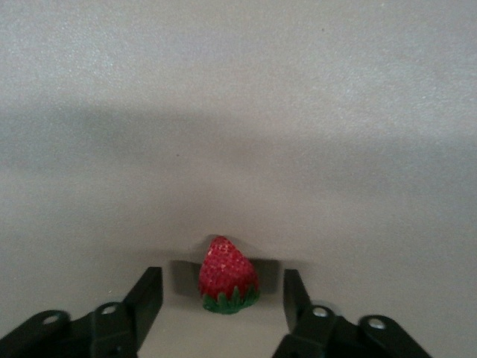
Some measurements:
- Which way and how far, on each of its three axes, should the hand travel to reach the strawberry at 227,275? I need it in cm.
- right: 0.4 centimeters, up: 2.1 centimeters, back: 2.7 centimeters
